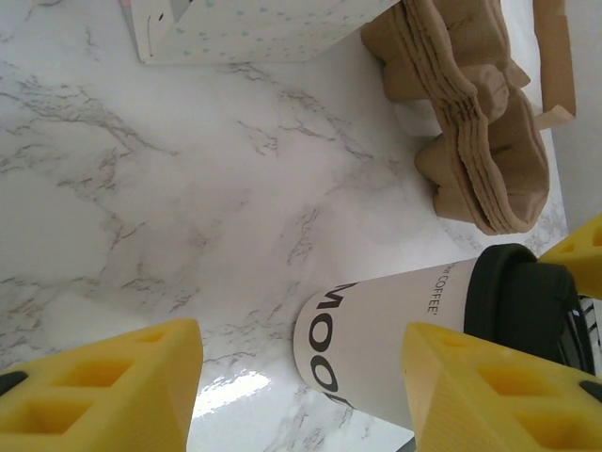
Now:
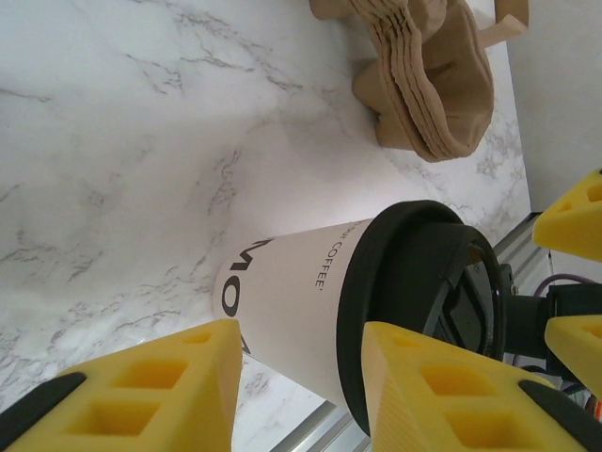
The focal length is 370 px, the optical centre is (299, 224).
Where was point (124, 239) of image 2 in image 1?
[218, 280]
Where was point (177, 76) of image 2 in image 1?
[274, 141]
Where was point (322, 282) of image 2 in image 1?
moved
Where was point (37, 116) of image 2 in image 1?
[166, 166]
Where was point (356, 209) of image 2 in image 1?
hidden
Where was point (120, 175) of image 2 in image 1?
[221, 222]
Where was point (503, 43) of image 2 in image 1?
[548, 130]
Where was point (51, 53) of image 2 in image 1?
[184, 116]
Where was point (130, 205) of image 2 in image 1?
[226, 249]
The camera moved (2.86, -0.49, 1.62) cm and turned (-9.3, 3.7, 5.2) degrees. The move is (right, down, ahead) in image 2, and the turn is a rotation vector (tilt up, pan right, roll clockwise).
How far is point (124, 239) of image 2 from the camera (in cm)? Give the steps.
In image 1: (218, 280)
Lens distortion: small
Corrected for the turn = (218, 280) rotated by (9.3, -3.7, -5.2) degrees = (197, 228)
Parallax in x = 197 - 124 = 73 px
Pixels from centre = 197 - 299 = -102 px
Depth = (focal length × move right - pixels from centre × move ahead) / parallax = (370 × 2.86 - (-102) × 1.62) / 73 = (1058.2 - (-165.24)) / 73 = 1223.44 / 73 = 16.8 cm
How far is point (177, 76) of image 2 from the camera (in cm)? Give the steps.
In image 1: (274, 141)
Lens distortion: small
Corrected for the turn = (274, 141) rotated by (9.3, -3.7, -5.2) degrees = (237, 78)
Parallax in x = 237 - 177 = 60 px
Pixels from centre = 237 - 299 = -62 px
Depth = (focal length × move right - pixels from centre × move ahead) / parallax = (370 × 2.86 - (-62) × 1.62) / 60 = (1058.2 - (-100.44)) / 60 = 1158.64 / 60 = 19.3 cm
